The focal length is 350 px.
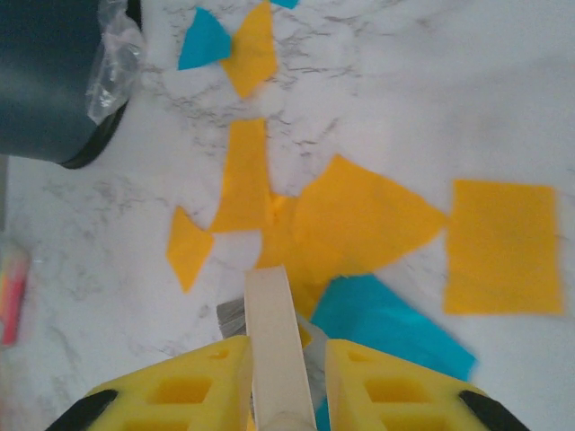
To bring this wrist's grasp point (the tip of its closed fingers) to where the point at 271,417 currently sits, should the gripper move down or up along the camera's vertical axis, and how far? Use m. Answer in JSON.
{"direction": "down", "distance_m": 0.035}

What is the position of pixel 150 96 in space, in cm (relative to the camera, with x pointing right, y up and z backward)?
(-11.8, 10.5, -30.4)

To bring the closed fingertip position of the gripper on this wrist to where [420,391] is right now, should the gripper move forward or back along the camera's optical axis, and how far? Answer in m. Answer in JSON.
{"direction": "back", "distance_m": 0.026}

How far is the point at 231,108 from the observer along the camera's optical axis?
242 millimetres

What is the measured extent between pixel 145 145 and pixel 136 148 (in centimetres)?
1.5

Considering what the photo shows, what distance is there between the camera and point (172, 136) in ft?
0.93

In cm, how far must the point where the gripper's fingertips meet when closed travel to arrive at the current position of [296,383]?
4.8

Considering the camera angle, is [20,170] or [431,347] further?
[20,170]

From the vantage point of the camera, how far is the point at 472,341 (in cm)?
14.9

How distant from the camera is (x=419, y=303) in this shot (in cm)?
16.3

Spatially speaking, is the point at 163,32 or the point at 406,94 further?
the point at 163,32

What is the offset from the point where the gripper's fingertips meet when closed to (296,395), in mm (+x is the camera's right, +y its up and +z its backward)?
(3, -29, -37)

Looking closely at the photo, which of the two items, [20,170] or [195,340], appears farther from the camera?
[20,170]

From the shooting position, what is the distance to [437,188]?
0.525 ft

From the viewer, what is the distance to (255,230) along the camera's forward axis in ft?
0.74

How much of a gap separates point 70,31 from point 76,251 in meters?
0.22

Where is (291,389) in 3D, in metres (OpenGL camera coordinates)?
(0.002, -0.064, -0.132)

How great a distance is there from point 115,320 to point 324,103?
27.2cm

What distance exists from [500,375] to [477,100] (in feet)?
0.38

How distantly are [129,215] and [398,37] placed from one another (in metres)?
0.26

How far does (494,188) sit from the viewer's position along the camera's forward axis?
14.6cm

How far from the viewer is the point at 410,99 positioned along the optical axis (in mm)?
169

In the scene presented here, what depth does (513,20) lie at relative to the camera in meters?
0.14

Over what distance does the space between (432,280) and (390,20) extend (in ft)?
0.42

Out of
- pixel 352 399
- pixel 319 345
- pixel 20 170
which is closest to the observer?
pixel 352 399

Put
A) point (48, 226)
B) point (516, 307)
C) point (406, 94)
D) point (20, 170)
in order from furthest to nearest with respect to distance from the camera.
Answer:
1. point (20, 170)
2. point (48, 226)
3. point (406, 94)
4. point (516, 307)

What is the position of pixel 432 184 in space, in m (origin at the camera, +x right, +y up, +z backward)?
(0.067, 0.016, -0.161)
